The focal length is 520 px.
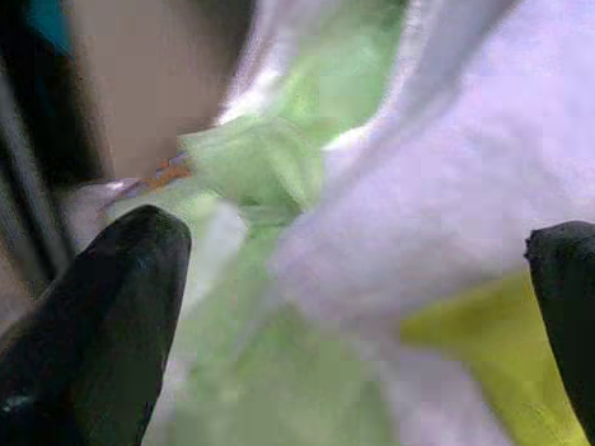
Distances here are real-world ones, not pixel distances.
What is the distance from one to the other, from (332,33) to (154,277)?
0.17m

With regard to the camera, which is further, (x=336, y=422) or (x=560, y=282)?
(x=336, y=422)

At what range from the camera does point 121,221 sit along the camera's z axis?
0.09m

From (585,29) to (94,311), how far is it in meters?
0.12

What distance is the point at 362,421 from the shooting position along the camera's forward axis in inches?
9.72

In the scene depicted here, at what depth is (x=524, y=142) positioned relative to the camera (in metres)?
0.13

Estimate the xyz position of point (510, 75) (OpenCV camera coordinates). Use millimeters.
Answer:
(55, -38, 128)

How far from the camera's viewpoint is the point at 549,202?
13.4 centimetres

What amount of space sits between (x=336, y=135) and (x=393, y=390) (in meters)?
0.11

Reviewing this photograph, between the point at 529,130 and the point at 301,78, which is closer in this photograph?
the point at 529,130

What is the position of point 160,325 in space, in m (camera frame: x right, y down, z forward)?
(-0.023, 0.017, 0.087)

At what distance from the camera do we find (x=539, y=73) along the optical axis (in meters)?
0.12

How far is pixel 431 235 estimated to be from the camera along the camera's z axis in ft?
0.52

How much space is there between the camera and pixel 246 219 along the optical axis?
32.5 centimetres

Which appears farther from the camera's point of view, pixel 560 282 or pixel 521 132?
pixel 521 132

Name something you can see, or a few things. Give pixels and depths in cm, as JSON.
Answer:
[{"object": "white garment", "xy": [510, 195], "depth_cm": 13.8}]

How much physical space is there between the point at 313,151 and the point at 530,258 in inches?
5.67

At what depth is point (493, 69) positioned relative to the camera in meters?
0.13
